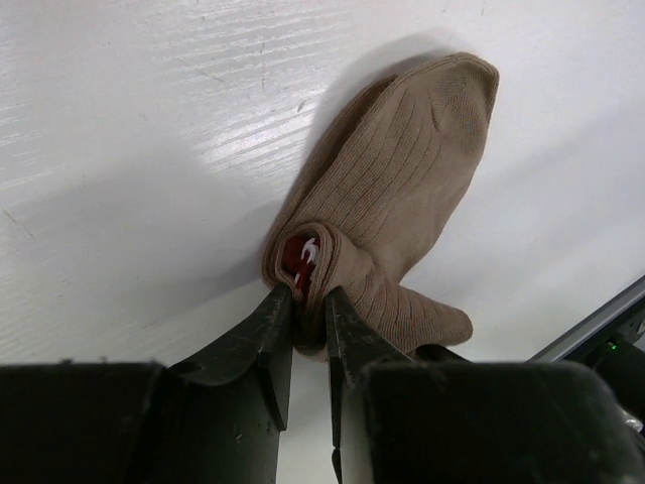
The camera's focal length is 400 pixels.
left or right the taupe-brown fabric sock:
Right.
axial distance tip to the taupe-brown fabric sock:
33 mm.
